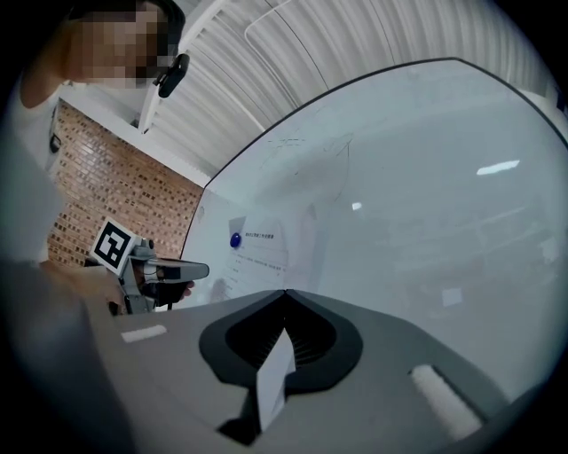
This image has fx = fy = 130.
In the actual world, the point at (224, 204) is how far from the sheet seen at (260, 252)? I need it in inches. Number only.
9.5

